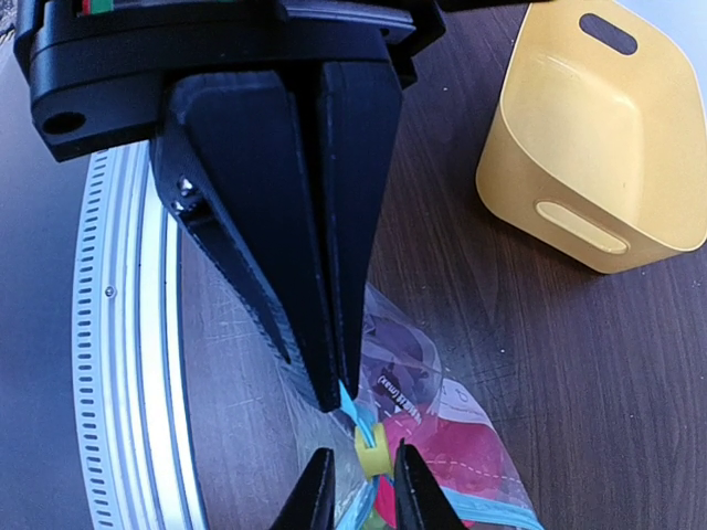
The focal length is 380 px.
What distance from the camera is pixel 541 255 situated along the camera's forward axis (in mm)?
323

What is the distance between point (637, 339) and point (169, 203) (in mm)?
401

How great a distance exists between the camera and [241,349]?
29.7 cm

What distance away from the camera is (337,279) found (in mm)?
78

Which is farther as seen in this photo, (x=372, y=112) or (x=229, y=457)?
(x=229, y=457)

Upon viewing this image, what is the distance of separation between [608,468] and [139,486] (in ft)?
1.421

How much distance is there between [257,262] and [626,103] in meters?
0.528

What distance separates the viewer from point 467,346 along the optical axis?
0.982 ft

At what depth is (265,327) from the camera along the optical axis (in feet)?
0.314

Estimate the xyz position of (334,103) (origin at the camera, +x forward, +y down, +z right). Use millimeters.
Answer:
(65, -30, -5)

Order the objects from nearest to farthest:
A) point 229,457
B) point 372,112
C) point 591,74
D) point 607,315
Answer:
point 372,112
point 229,457
point 607,315
point 591,74

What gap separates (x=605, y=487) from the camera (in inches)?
10.13

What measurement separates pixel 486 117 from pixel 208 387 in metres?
0.380

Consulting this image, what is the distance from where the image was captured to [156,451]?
0.877 ft

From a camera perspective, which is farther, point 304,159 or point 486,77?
point 486,77

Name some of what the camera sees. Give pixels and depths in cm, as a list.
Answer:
- slider (372,447): 8.9 cm

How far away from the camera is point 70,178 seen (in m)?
0.344

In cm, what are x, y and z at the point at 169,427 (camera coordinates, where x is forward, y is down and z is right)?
(27.4, 14.3, -16.4)
